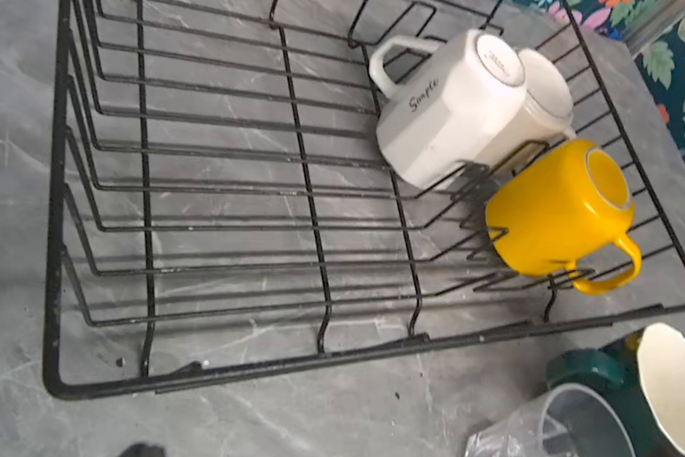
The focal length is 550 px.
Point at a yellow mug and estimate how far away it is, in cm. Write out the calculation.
Position in the image: (564, 211)
Opposite edges: (507, 264), (630, 193)
Size in the image = sqrt((630 - 507)^2 + (264 - 193)^2) = 142 px
Physical size ≈ 11.0 cm
Distance = focal length * physical size / size in the image = 550 * 11.0 / 142 = 42.6 cm
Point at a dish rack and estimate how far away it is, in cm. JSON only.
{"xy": [248, 252], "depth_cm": 37.6}
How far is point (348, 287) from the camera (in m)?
0.404
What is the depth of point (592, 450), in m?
0.377
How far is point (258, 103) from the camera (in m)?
0.440
